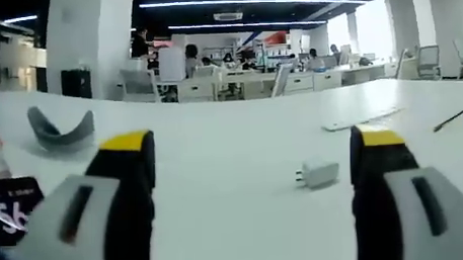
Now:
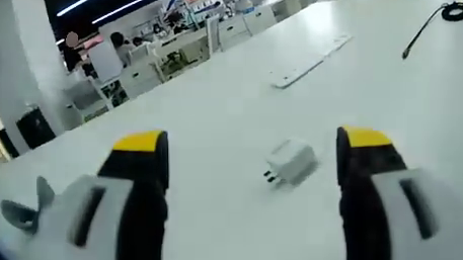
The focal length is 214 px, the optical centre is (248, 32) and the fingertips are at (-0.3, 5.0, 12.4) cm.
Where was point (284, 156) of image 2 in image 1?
[315, 163]
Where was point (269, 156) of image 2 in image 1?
[305, 161]
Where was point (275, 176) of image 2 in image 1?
[302, 178]
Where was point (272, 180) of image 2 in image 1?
[299, 180]
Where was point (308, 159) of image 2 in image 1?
[332, 175]
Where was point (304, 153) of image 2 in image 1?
[331, 166]
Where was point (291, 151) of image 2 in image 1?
[322, 162]
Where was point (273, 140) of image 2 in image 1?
[308, 156]
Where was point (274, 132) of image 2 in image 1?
[311, 154]
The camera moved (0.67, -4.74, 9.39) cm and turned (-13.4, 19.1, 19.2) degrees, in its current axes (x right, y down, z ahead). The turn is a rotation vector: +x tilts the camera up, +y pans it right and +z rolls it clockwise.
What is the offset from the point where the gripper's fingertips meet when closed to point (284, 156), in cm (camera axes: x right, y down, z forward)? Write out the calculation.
Match in image 1: (315, 163)
Lens distortion: significant, but it mostly cancels in the depth
Corrected for the turn = (315, 163) rotated by (13.4, -19.1, -19.2) degrees = (265, 83)
Shift in y = 83 - 156 = -73 px
Pixels from centre = 83 - 32 = 51 px
Depth = (focal length · move down - pixels from centre · move ahead) / shift = (214 · (-4.74) - 51 · 9.39) / (-73) = (-1014.36 - 478.89) / (-73) = -1493.25 / (-73) = 20.5 cm
Right of the camera ≈ 3.9 cm
Down from the camera ≈ 13.6 cm
Offset = (right, down, depth) - fingertips = (3.9, 13.6, 20.5) - (-0.3, 5.0, 12.4) = (4.2, 8.6, 8.1) cm
Would the fingertips close on that exact spot? no
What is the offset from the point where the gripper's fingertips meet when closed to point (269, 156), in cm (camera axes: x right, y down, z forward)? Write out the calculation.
Match in image 1: (305, 161)
Lens distortion: significant, but it mostly cancels in the depth
Corrected for the turn = (305, 161) rotated by (13.4, -19.1, -19.2) degrees = (257, 85)
Shift in y = 85 - 156 = -71 px
Pixels from centre = 85 - 32 = 53 px
Depth = (focal length · move down - pixels from centre · move ahead) / shift = (214 · (-4.74) - 53 · 9.39) / (-71) = (-1014.36 - 497.67) / (-71) = -1512.03 / (-71) = 21.3 cm
Right of the camera ≈ 2.5 cm
Down from the camera ≈ 14.0 cm
Offset = (right, down, depth) - fingertips = (2.5, 14.0, 21.3) - (-0.3, 5.0, 12.4) = (2.8, 9.0, 8.9) cm
Would the fingertips close on that exact spot? no
